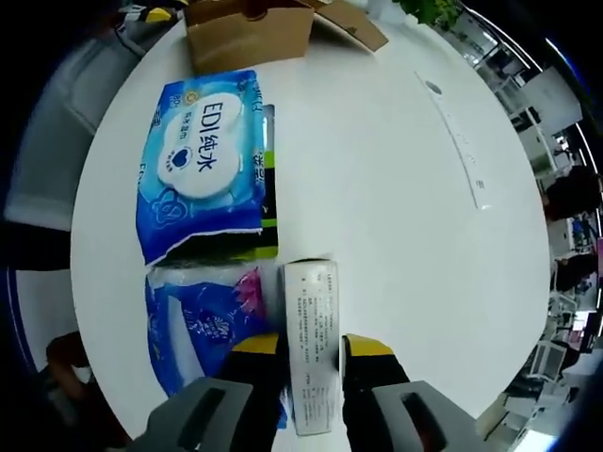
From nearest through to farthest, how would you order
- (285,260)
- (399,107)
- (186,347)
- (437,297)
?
(186,347) → (285,260) → (437,297) → (399,107)

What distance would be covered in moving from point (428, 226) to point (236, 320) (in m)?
0.197

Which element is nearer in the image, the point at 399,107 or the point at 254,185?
the point at 254,185

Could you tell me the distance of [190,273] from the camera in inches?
3.91

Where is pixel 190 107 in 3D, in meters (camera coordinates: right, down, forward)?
(-0.109, -0.123, 0.128)

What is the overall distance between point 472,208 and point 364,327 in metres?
0.221

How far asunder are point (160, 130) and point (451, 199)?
0.328 metres

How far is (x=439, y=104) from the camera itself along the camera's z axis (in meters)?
0.234

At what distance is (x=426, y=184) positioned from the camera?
194mm

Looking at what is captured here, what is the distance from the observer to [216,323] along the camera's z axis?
0.305ft

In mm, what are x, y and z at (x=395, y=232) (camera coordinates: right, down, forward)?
(81, -9, 177)

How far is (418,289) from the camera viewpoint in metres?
0.174

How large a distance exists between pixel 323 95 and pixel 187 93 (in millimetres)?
152

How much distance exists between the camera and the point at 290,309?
89 mm

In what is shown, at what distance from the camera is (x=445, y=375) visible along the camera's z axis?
0.168 m

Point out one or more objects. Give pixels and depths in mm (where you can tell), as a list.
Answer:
- slim white carton [313, 325]: 88 mm
- shoe box [250, 33]

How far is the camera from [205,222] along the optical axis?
0.375 ft

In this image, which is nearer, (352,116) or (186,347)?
(186,347)
